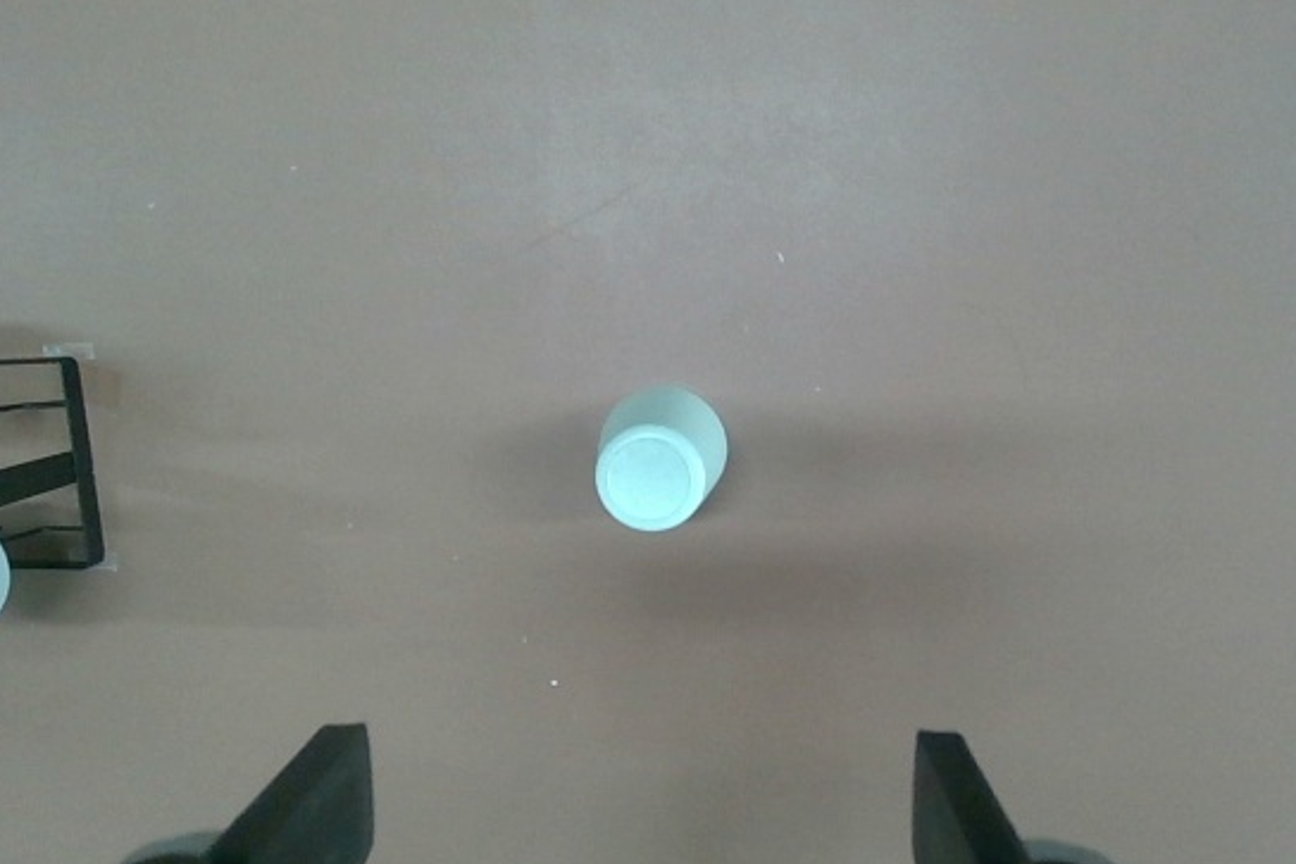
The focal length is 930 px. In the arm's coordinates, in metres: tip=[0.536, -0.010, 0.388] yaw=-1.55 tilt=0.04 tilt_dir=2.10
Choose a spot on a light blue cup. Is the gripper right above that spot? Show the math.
Light blue cup: at (663, 455)
Spot straight below the gripper: (711, 440)
Offset right in the picture ≈ -0.023 m
Offset up in the picture ≈ -0.001 m
Picture right, in the arm's axes = (cos(yaw), sin(yaw)) = (cos(-1.55), sin(-1.55)) = (0.021, -1.000)
Picture up, in the arm's axes = (-sin(yaw), cos(yaw)) = (1.000, 0.021)
Move = offset right · picture right + offset up · picture up = -0.023 · (0.021, -1.000) + (-0.001) · (1.000, 0.021) = (-0.001, 0.023) m
New position = tip + move = (0.536, -0.010) + (-0.001, 0.023) = (0.535, 0.013) m
Length of the move = √((-0.001)² + 0.023²) = 0.023 m
Lined up (within 0.02 m)? 0.023 ≥ 0.02, so no
